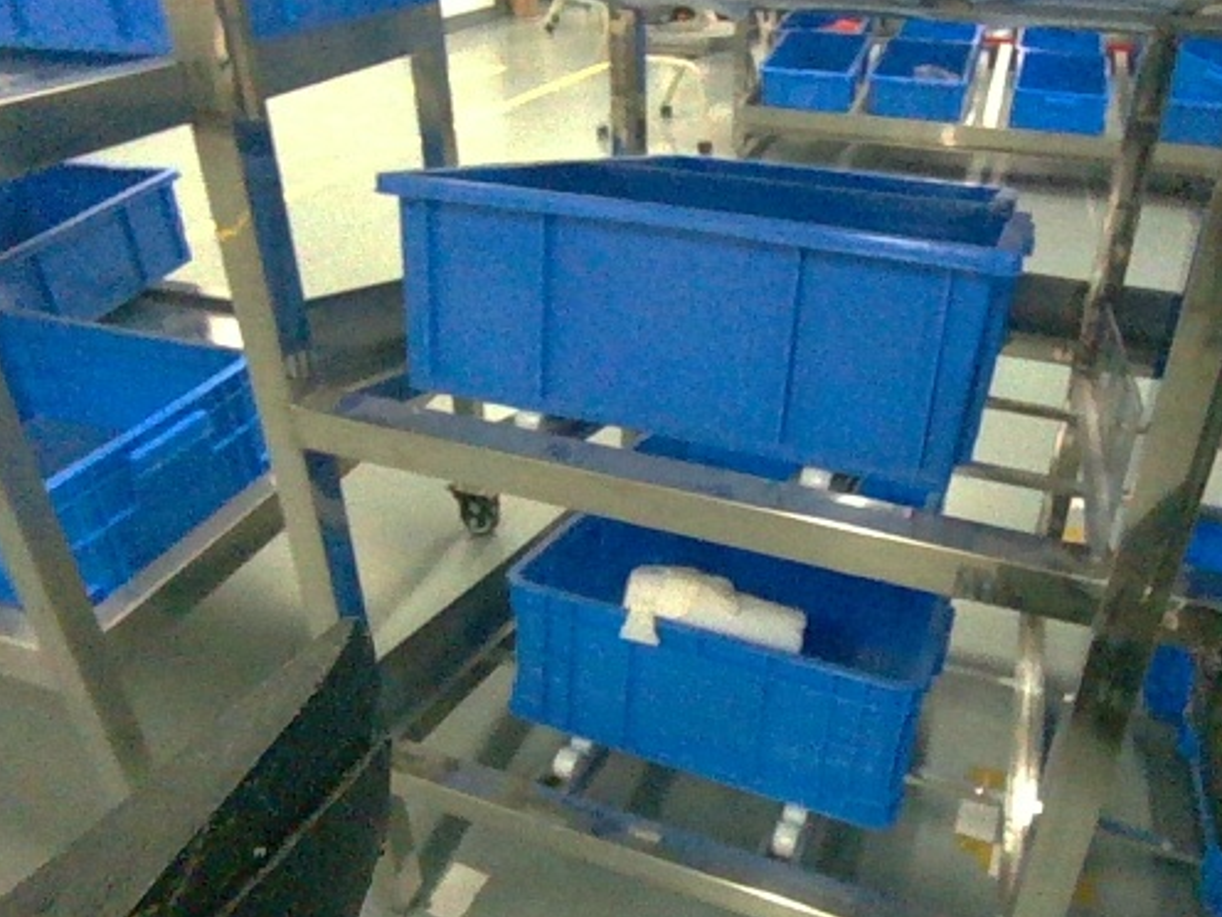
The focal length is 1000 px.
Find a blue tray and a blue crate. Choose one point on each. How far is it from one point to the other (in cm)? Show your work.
Blue tray: pixel (755, 309), depth ≈ 68.4 cm
Blue crate: pixel (816, 728), depth ≈ 92.0 cm
Difference across the image ≈ 36.5 cm
Depth difference = 92.0 - 68.4 = 23.6 cm
Total distance = sqrt(difference across the image^2 + depth difference^2) = sqrt(36.5^2 + 23.6^2) = 43.5 cm
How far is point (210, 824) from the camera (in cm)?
7.2
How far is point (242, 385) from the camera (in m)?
1.176
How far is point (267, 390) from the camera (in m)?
0.794
